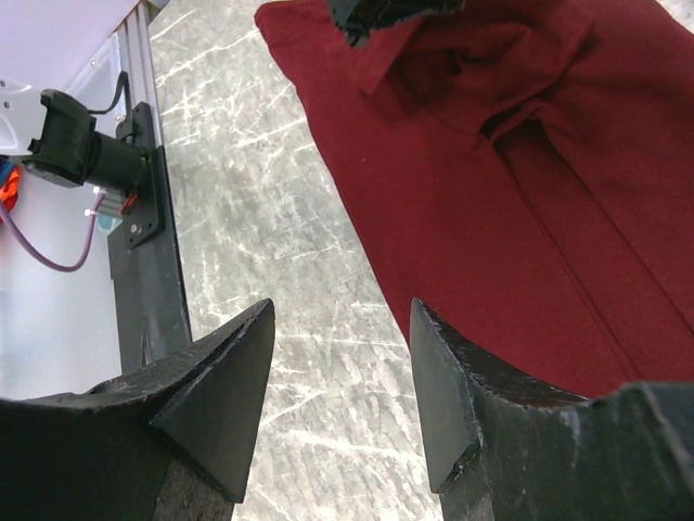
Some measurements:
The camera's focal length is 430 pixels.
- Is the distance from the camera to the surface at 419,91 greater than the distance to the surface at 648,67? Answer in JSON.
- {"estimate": true}
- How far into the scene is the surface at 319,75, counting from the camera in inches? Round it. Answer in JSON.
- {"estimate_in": 15}
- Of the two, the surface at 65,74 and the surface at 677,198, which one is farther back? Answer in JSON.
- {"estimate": "surface at 65,74"}
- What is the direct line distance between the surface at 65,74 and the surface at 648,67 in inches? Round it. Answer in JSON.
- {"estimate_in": 33}
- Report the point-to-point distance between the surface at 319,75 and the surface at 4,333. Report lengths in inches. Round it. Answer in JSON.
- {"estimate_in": 28}
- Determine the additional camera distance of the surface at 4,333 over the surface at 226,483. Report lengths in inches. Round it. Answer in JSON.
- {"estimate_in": 24}
